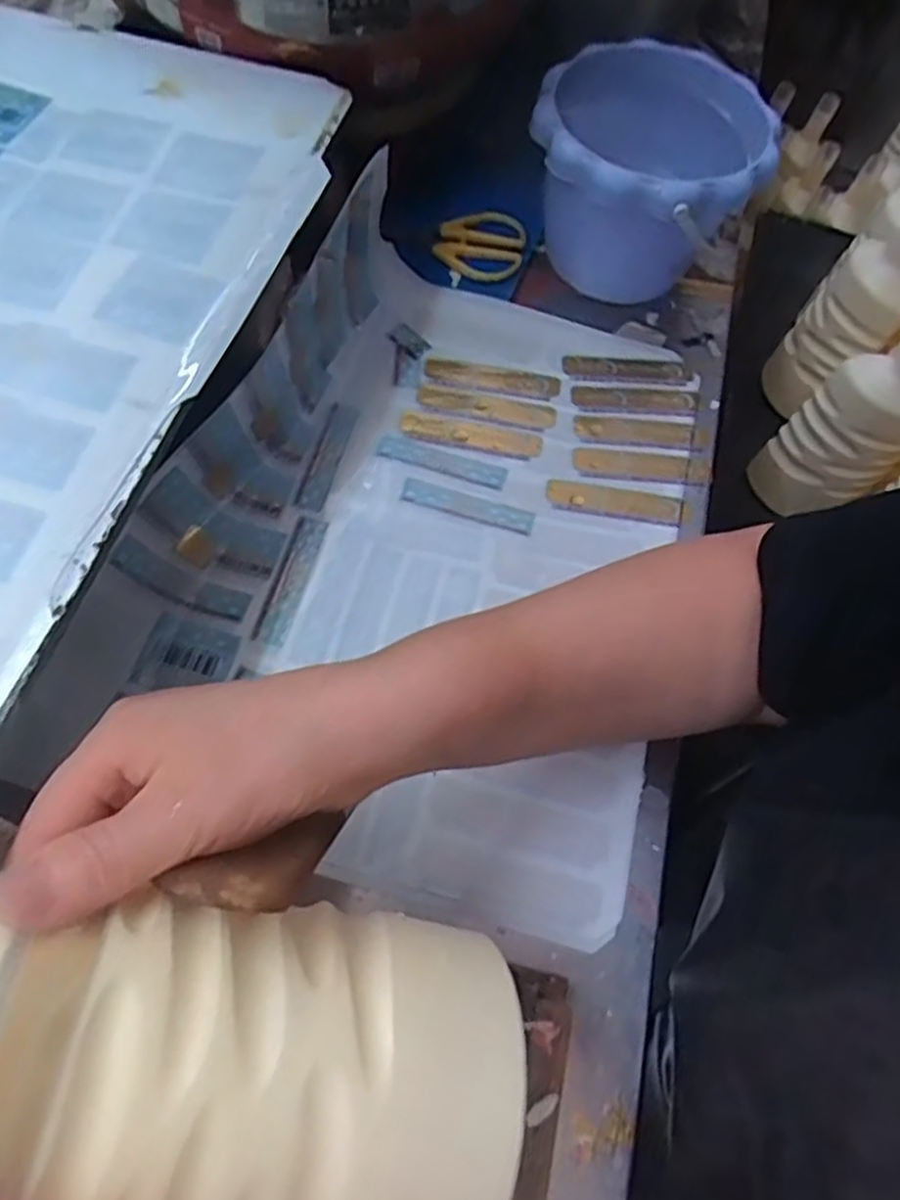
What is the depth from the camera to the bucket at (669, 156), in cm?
49.4
